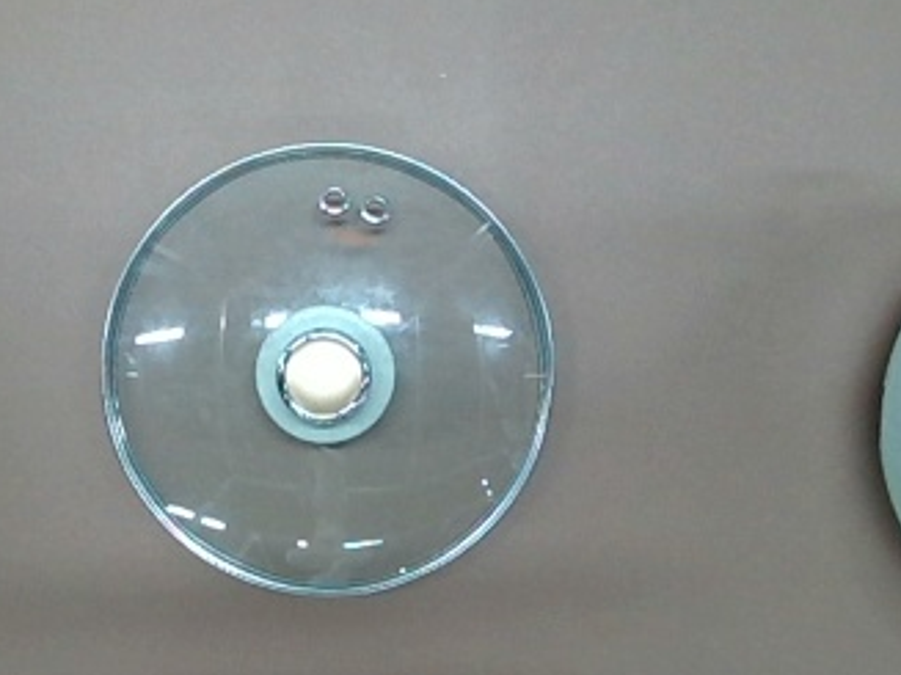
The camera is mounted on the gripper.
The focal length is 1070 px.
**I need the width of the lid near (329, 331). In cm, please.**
23.8cm

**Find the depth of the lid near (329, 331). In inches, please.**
21.1in

